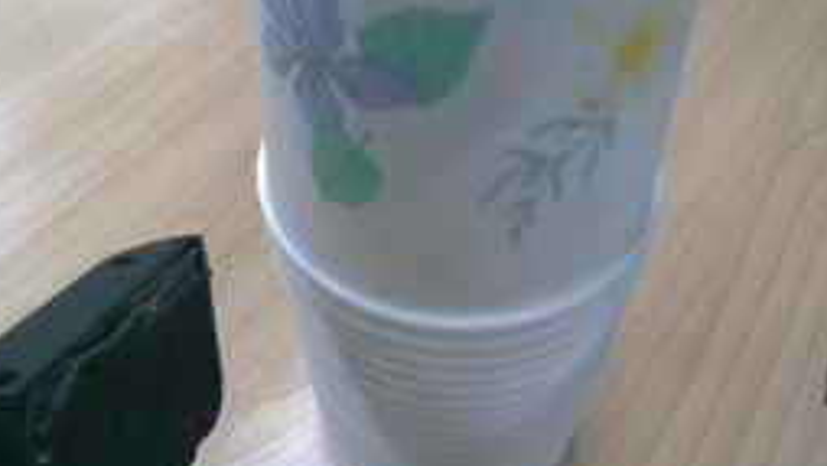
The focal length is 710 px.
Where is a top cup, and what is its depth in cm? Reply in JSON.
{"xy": [473, 14], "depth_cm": 7.1}
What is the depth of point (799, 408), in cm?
21.4
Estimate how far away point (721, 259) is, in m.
0.24
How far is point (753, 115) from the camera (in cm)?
29.0
